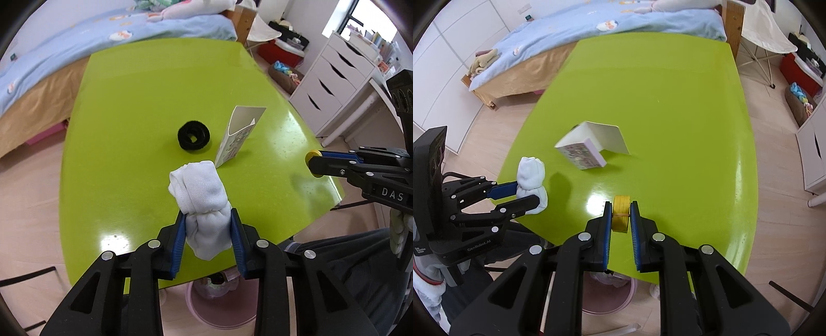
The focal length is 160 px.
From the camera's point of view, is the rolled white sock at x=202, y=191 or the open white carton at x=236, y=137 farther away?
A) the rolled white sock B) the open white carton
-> B)
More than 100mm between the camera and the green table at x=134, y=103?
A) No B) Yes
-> B)
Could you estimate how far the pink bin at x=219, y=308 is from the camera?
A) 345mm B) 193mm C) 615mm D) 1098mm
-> A)
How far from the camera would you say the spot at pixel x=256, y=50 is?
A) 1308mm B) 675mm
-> A)
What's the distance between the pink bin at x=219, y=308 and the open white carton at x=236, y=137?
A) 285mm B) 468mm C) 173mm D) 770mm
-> B)
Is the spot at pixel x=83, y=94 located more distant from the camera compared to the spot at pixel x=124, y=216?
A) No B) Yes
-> B)
